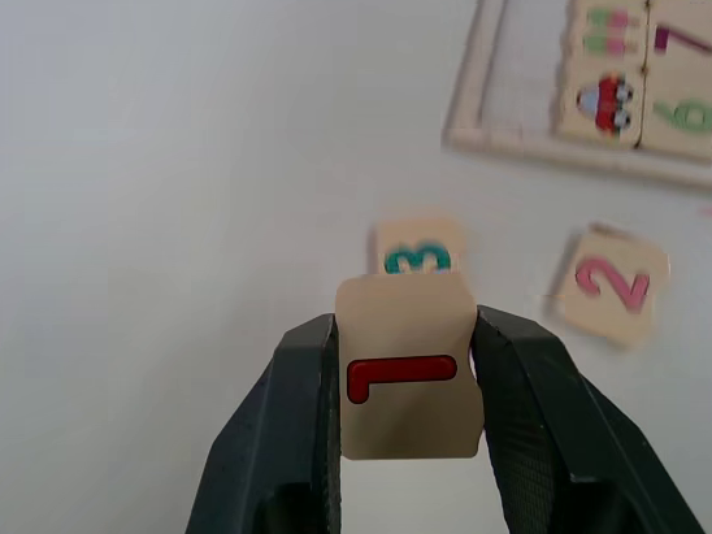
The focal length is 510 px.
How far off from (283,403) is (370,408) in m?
0.03

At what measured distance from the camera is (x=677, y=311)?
0.15m

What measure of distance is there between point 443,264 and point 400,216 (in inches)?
0.93

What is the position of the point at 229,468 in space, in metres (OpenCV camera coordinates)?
(-0.016, 0.025, 0.062)

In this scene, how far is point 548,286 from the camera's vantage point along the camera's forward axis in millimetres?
162

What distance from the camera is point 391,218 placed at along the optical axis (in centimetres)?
17.6

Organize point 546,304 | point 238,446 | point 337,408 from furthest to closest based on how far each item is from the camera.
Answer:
point 546,304 > point 337,408 > point 238,446

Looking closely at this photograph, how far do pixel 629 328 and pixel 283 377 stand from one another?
0.407ft

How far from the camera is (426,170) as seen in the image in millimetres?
184

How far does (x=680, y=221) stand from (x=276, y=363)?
6.02 inches

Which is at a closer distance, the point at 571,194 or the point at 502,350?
the point at 502,350

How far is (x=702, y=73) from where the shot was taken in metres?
0.19

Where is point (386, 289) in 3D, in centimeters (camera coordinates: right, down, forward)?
(0.6, 0.4, 9.9)

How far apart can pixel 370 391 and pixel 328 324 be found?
15 millimetres

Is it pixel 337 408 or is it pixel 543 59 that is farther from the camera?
pixel 543 59

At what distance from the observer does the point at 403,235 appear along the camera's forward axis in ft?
0.56

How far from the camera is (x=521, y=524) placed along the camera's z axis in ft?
0.23

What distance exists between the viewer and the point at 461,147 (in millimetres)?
186

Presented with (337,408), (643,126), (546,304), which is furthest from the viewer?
(643,126)

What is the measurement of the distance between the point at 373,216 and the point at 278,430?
0.12 meters

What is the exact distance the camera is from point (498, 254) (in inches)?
6.61

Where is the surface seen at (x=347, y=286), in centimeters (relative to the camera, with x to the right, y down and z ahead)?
(-0.2, 0.4, 10.0)
